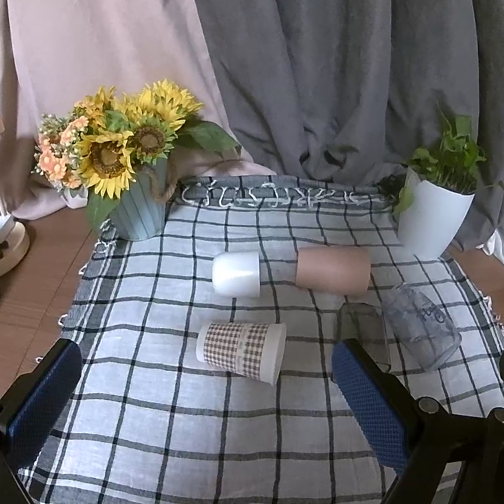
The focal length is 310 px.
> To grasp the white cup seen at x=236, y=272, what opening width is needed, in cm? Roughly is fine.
6 centimetres
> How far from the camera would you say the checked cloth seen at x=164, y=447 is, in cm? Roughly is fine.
28 centimetres
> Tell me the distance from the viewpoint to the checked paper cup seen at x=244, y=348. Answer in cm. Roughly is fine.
31 centimetres
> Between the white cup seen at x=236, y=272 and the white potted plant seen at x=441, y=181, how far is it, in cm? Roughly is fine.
40 centimetres
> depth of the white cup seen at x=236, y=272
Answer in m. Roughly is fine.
0.41 metres
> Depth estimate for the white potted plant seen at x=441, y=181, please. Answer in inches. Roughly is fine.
16 inches
